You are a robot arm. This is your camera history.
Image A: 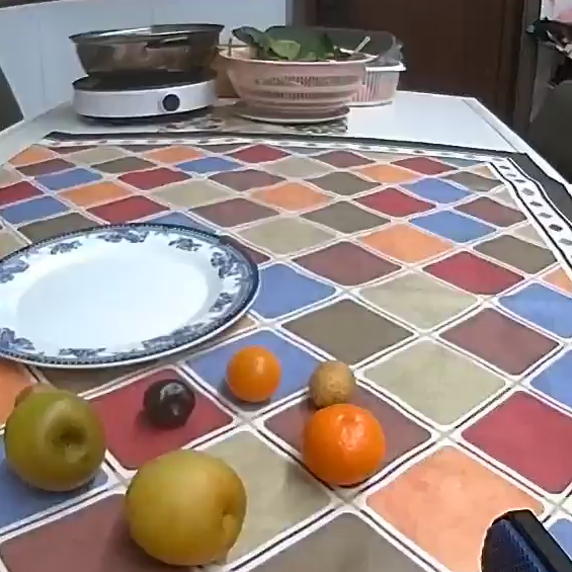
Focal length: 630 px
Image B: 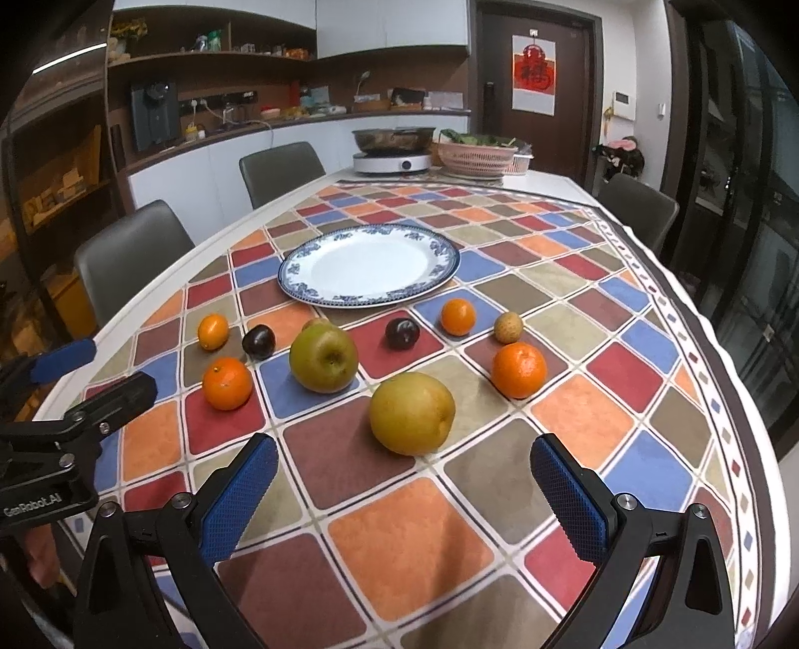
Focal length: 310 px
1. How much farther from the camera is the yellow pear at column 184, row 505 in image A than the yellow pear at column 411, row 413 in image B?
7.6 cm
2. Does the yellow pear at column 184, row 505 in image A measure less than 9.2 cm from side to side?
Yes
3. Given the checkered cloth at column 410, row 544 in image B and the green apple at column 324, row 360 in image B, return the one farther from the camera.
The green apple
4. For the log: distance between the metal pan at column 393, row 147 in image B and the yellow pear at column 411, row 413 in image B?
83.5 cm
